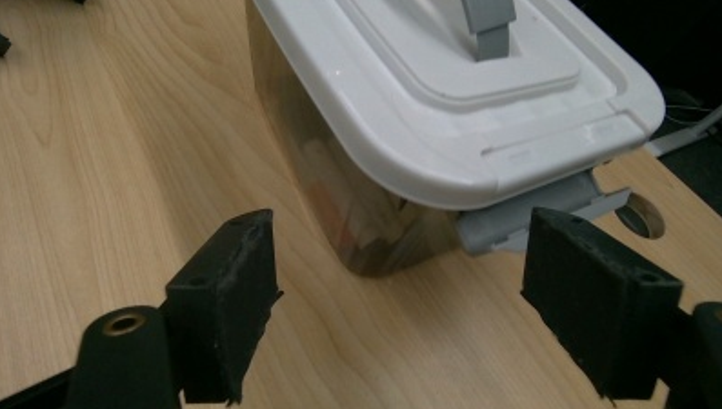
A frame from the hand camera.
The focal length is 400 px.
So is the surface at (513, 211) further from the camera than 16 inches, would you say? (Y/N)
N
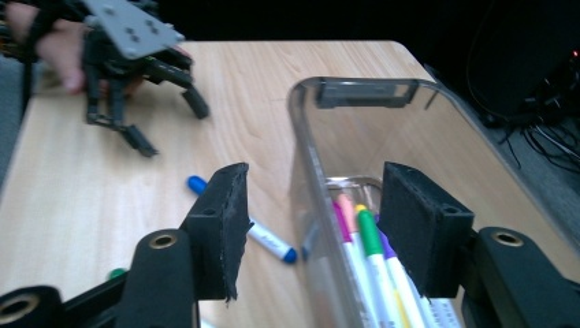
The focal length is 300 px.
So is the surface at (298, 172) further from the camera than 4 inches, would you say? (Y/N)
Y
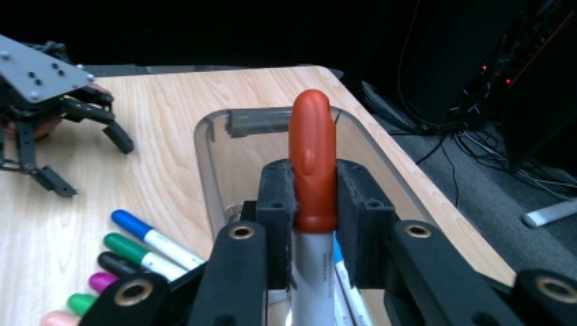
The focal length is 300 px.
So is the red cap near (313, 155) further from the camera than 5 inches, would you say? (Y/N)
N
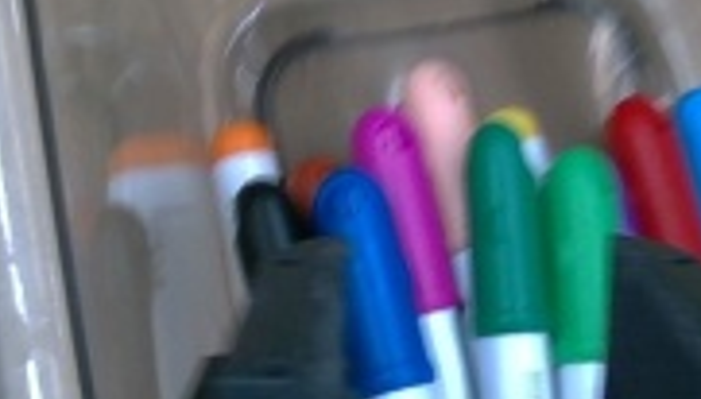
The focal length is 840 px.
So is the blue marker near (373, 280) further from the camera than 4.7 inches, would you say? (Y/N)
Y
